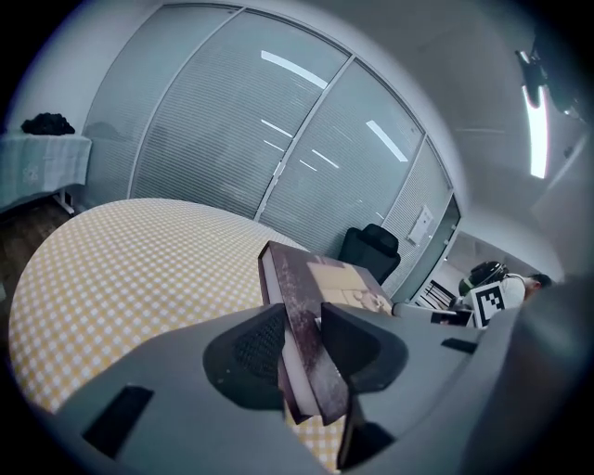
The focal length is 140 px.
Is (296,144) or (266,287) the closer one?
(266,287)

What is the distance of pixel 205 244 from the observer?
0.370m

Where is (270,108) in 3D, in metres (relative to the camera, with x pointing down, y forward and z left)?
(-0.873, 0.734, 0.190)

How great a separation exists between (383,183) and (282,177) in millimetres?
916

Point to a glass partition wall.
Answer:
[277,140]

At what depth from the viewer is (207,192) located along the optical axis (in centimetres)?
85.0

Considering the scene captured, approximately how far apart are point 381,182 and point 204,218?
1362 millimetres

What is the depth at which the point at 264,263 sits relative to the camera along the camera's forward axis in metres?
0.129

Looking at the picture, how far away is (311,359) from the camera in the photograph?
0.080 m

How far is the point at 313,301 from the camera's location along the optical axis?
11.3 centimetres

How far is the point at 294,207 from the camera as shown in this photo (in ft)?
3.417

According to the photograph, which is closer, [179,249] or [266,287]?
[266,287]

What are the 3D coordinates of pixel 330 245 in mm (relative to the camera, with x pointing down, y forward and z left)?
(72, 1240, -288)

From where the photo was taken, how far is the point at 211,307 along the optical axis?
215mm

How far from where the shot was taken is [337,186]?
1050 mm

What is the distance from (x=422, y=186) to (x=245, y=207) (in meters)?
1.865

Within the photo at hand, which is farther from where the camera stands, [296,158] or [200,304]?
[296,158]

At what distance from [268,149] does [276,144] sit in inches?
2.52
